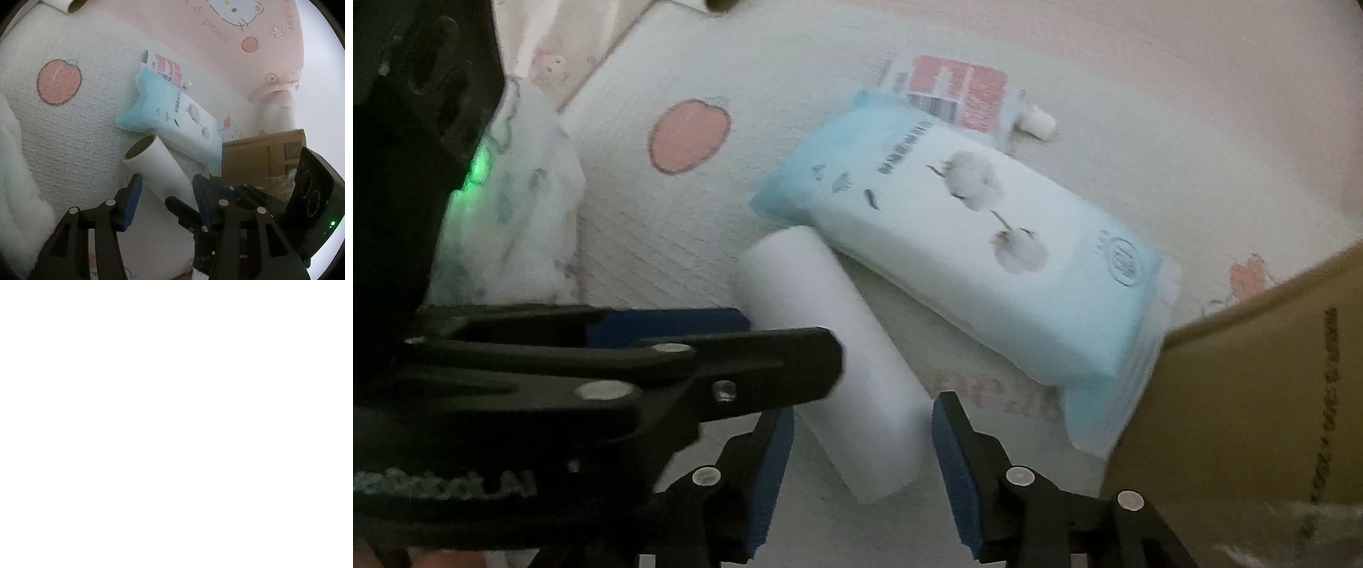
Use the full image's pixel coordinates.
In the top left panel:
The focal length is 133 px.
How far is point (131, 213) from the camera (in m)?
0.078
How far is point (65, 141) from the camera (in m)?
0.092
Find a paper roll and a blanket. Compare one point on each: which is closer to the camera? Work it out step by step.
Paper roll: at (162, 170), depth ≈ 12.0 cm
Blanket: at (71, 133), depth ≈ 9.6 cm
Depths: 9.6 < 12.0
Closer to the camera: blanket
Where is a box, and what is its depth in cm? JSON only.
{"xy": [263, 157], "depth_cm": 18.8}
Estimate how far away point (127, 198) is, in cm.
8.2
